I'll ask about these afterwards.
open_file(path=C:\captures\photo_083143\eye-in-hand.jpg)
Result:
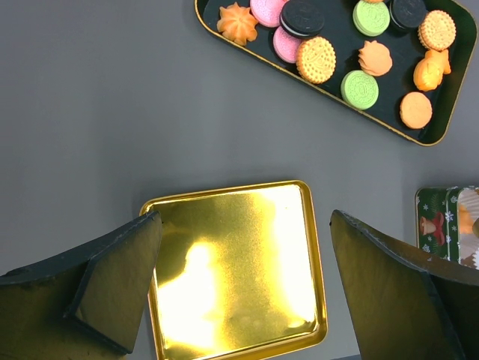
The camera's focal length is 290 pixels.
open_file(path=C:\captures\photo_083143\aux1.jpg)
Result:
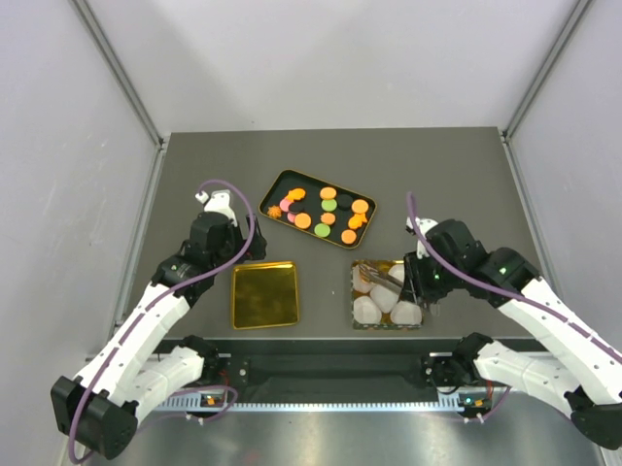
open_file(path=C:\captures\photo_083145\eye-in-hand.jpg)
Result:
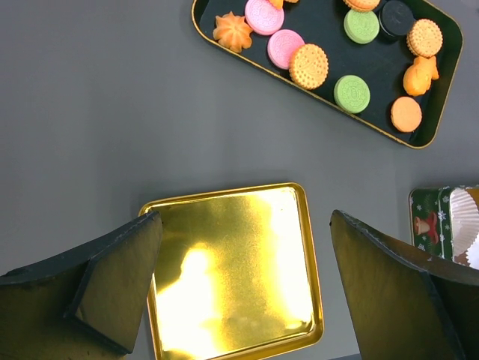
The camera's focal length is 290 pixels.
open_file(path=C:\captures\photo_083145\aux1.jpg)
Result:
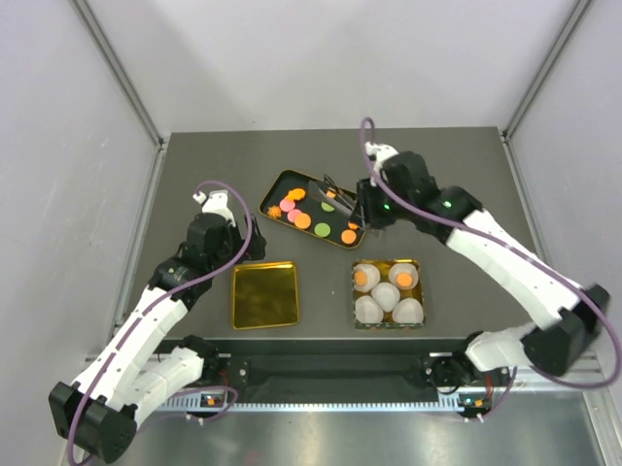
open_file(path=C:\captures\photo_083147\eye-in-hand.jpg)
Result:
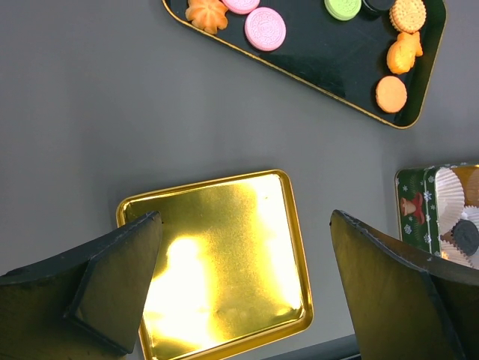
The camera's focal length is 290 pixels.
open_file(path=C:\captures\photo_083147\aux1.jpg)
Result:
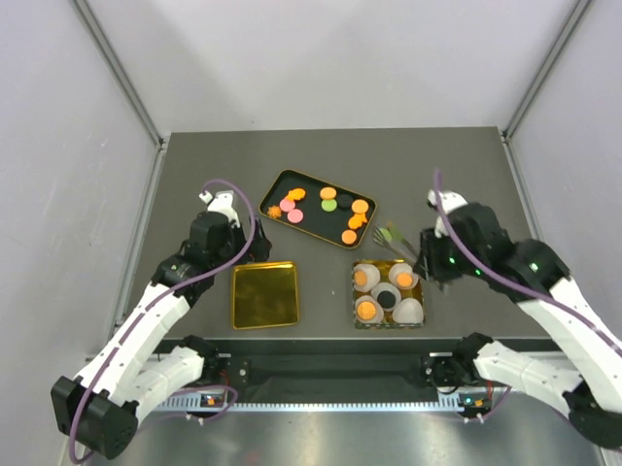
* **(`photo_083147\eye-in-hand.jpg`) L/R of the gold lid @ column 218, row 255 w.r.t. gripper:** Left.
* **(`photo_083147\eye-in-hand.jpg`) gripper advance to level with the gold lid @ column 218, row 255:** 2 inches.
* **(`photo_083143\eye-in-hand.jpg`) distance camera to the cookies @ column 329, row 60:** 12 inches.
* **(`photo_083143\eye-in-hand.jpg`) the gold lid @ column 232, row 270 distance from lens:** 12 inches.
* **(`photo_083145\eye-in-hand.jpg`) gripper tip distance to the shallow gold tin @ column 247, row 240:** 7 inches.
